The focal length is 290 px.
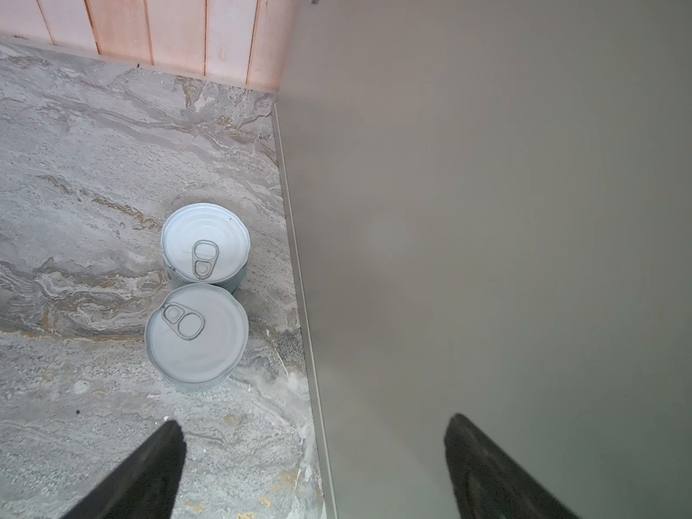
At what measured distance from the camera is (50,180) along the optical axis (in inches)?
10.41

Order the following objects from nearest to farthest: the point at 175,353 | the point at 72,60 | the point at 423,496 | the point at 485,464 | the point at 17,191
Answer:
the point at 485,464 < the point at 423,496 < the point at 175,353 < the point at 17,191 < the point at 72,60

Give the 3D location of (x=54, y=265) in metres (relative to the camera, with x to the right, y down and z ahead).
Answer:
(-0.266, 0.005, 0.237)

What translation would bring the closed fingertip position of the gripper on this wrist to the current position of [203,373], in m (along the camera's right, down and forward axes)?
(-0.095, 0.025, 0.112)

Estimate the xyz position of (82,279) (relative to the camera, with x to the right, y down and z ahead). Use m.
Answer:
(-0.243, 0.017, 0.242)

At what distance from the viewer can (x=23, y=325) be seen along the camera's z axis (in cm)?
21.0

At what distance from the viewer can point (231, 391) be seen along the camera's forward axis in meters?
0.26

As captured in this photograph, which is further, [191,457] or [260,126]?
[260,126]

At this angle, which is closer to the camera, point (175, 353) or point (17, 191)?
point (175, 353)

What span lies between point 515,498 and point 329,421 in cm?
21.6

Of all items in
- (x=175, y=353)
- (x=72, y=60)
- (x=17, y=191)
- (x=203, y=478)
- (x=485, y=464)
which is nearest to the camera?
(x=485, y=464)

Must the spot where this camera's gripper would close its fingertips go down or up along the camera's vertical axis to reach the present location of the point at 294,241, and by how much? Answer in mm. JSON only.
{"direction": "up", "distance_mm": 72}

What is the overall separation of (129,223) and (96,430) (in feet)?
0.59

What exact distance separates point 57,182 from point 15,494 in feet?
0.83

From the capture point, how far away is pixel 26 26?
32.8 centimetres

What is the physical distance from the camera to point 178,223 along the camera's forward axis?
241 millimetres

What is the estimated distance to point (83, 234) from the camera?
0.26 meters

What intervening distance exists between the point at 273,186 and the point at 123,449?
29.6 centimetres

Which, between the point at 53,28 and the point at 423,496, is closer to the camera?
the point at 423,496

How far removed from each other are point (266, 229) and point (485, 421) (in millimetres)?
286

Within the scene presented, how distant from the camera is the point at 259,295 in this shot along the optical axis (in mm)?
309

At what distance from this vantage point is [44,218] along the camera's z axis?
9.78 inches

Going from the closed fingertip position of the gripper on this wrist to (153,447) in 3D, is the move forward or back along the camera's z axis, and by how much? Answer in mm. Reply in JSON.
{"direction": "back", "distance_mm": 18}

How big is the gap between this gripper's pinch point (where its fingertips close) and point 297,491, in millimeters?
211

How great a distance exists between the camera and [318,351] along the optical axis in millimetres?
278

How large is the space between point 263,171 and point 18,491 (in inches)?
13.90

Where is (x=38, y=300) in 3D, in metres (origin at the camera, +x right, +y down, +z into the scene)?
(-0.265, 0.033, 0.221)
